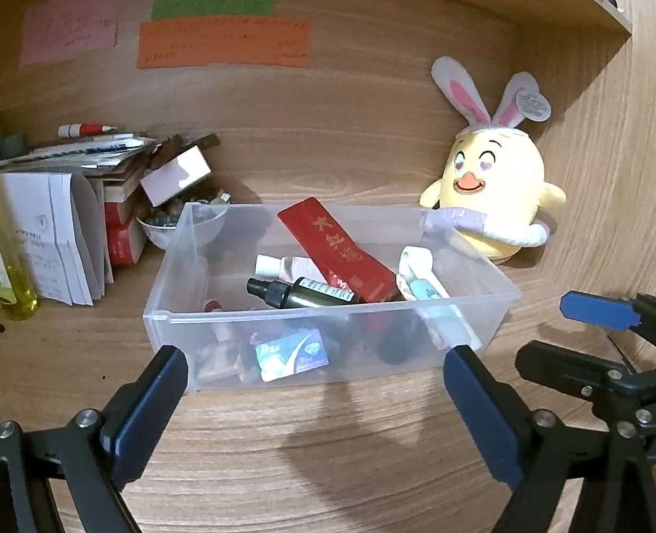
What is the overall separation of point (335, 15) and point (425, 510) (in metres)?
0.48

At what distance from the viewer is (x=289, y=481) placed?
16.4 centimetres

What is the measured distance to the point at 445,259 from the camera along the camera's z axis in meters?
0.33

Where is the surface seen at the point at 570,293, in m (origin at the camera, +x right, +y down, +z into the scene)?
(0.162, 0.019, 0.177)

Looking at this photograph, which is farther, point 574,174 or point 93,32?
point 574,174

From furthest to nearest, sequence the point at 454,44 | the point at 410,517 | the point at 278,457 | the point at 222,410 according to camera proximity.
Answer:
the point at 454,44, the point at 222,410, the point at 278,457, the point at 410,517

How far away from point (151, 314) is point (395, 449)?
0.17 metres

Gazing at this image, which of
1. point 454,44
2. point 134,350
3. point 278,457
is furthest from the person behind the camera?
point 454,44

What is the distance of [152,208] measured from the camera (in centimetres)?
31.4

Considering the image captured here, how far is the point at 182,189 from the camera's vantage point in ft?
1.03

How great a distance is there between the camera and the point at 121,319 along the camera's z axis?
0.26m

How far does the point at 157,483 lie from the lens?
14.5 cm

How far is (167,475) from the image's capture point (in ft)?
0.50

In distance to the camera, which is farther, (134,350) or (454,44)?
(454,44)

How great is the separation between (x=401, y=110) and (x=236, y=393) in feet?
1.29

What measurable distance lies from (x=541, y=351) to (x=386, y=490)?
12.1 centimetres

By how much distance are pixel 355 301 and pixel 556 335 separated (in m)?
0.24

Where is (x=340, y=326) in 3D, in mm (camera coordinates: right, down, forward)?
(8, 36, 196)

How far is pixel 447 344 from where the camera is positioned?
236mm

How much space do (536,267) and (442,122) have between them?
253 millimetres

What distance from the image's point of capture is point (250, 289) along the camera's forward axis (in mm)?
274

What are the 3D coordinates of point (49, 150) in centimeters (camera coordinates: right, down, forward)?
(-28.0, -11.5, 22.8)

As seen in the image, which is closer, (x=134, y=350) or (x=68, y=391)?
(x=68, y=391)
